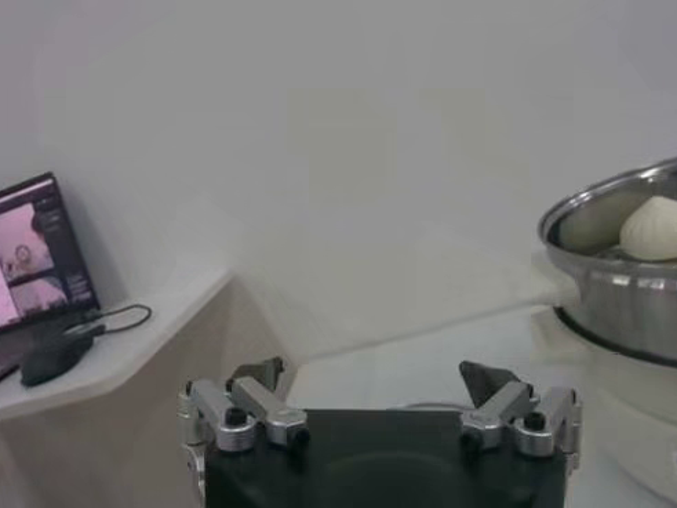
When the point at <357, 64> and the point at <167, 202> are compared by distance to the camera, the closer is the point at <357, 64>.
The straight-line distance between the point at <71, 296> and the point at <477, 106> is 0.771 m.
The actual distance between the point at <601, 158> and the point at <167, 202> is close to 0.713 m.
